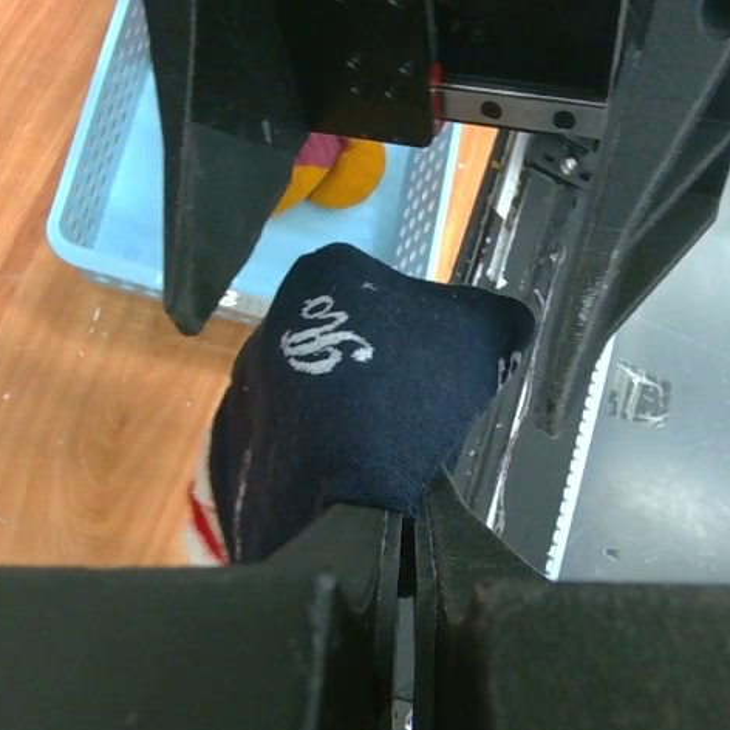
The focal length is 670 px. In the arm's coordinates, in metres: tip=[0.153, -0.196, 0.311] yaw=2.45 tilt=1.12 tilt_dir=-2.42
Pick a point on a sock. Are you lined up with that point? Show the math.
Sock: pixel (376, 353)
Spot straight below the gripper: (406, 459)
Error right in the image ≈ -0.015 m
Error up in the image ≈ 0.016 m
Image right, in the arm's axes = (cos(yaw), sin(yaw)) = (cos(2.45), sin(2.45)) = (-0.770, 0.638)
Image up, in the arm's axes = (-sin(yaw), cos(yaw)) = (-0.638, -0.770)
Move = error right * image right + error up * image up = -0.015 * (-0.770, 0.638) + 0.016 * (-0.638, -0.770) = (0.001, -0.022) m
New position = tip + move = (0.153, -0.196) + (0.001, -0.022) = (0.154, -0.218) m
Length of the move = sqrt(0.001^2 + (-0.022)^2) = 0.022 m
Lined up (within 0.02 m)? 0.022 >= 0.02, so no
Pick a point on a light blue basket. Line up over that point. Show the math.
Light blue basket: pixel (104, 223)
Spot straight below the gripper: (406, 459)
Error right in the image ≈ -0.113 m
Error up in the image ≈ 0.169 m
Image right, in the arm's axes = (cos(yaw), sin(yaw)) = (cos(2.45), sin(2.45)) = (-0.770, 0.638)
Image up, in the arm's axes = (-sin(yaw), cos(yaw)) = (-0.638, -0.770)
Move = error right * image right + error up * image up = -0.113 * (-0.770, 0.638) + 0.169 * (-0.638, -0.770) = (-0.021, -0.202) m
New position = tip + move = (0.153, -0.196) + (-0.021, -0.202) = (0.132, -0.398) m
Length of the move = sqrt((-0.021)^2 + (-0.202)^2) = 0.203 m
Lined up before the move (within 0.02 m)? 0.203 >= 0.02, so no
